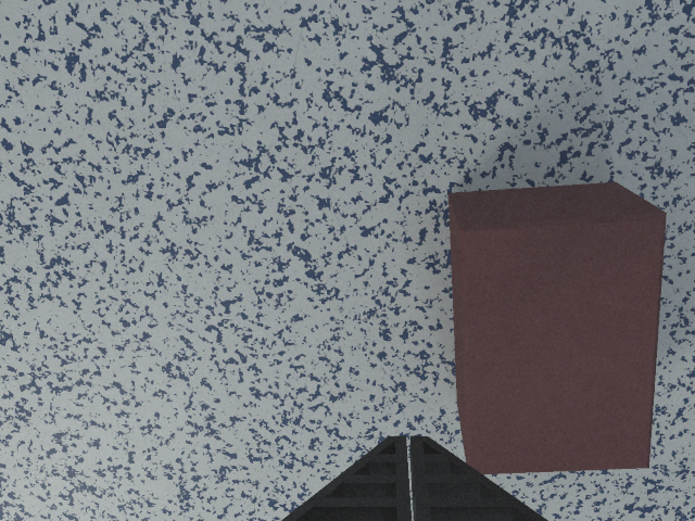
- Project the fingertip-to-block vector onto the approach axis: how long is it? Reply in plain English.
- Approx. 34 mm.
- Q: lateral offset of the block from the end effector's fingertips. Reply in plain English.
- For the block: 44 mm right.
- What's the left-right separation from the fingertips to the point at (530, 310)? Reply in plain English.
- I'd say 36 mm right.
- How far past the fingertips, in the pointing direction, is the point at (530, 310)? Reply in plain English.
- Around 34 mm to go.
